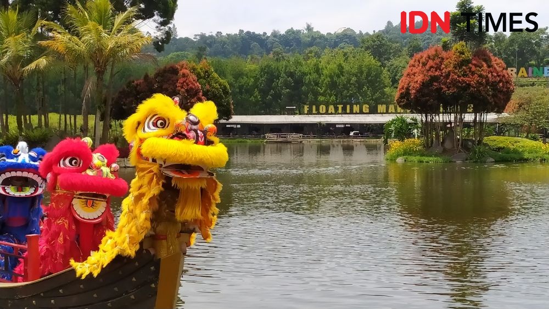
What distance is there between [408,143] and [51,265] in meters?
30.0

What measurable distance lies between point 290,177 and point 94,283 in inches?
806

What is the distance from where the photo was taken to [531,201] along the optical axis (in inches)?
757

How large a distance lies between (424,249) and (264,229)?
3.90m

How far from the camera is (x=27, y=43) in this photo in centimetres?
3067

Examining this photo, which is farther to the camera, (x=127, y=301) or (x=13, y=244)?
(x=13, y=244)

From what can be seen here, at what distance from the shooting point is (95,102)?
112ft

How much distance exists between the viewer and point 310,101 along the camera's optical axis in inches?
3142

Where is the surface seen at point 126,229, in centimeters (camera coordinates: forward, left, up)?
(671, 151, -76)

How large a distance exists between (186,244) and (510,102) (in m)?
42.4

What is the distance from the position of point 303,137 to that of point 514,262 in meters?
59.7

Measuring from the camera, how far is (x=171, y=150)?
6.27m

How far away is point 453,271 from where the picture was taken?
11.3m

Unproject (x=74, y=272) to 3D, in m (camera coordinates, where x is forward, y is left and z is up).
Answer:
(7.13, 2.17, -1.28)

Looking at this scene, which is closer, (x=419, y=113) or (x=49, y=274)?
(x=49, y=274)

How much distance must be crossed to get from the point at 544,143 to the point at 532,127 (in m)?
1.31

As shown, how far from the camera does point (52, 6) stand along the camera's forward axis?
35344 millimetres

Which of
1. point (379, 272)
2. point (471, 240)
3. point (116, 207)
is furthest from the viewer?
point (116, 207)

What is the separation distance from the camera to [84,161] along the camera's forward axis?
8.23 meters

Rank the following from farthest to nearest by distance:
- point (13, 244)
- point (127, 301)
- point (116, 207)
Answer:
point (116, 207) > point (13, 244) > point (127, 301)

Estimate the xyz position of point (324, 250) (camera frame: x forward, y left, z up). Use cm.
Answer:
(1306, -99, -191)

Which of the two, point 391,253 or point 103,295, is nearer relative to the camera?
point 103,295

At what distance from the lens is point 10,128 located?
41.6m
